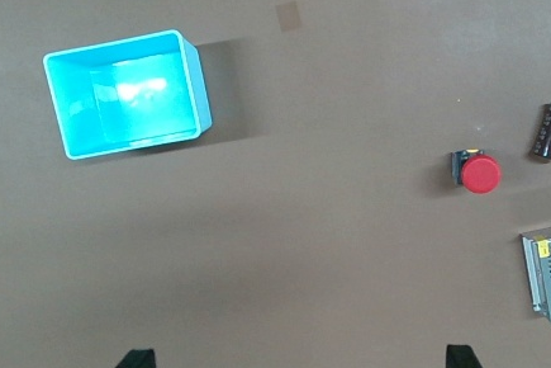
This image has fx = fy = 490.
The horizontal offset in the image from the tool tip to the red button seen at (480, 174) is 16 cm right.
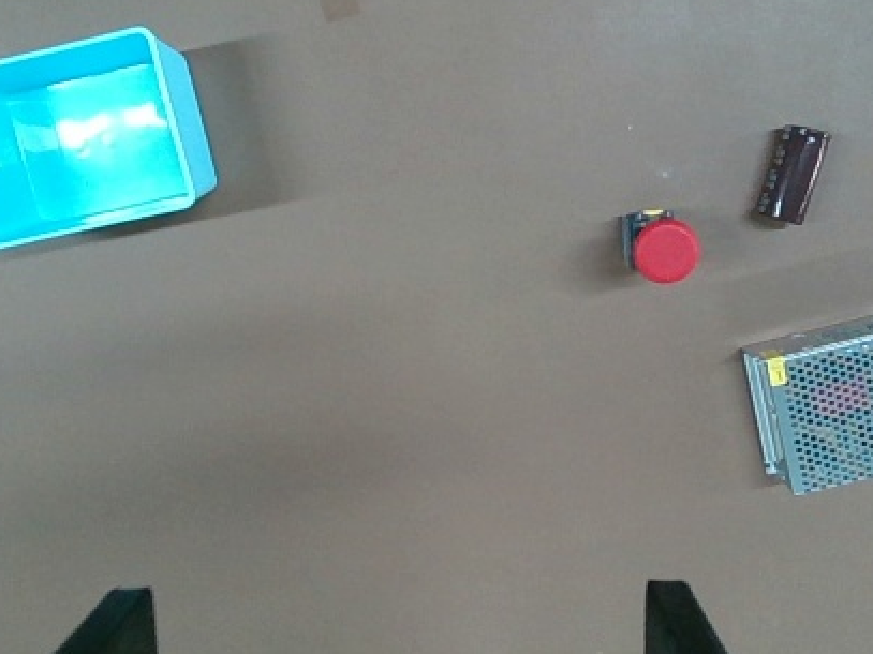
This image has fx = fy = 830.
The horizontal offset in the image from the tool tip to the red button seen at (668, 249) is 14 cm right.
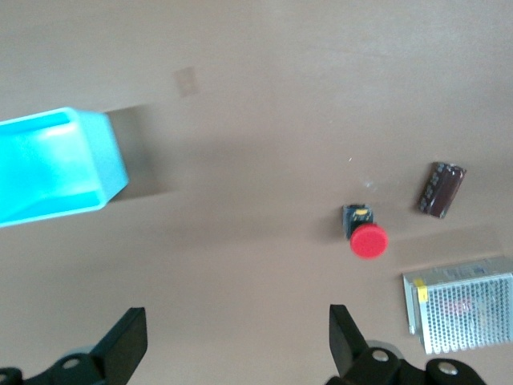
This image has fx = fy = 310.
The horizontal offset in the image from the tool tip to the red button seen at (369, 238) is 12 cm right.
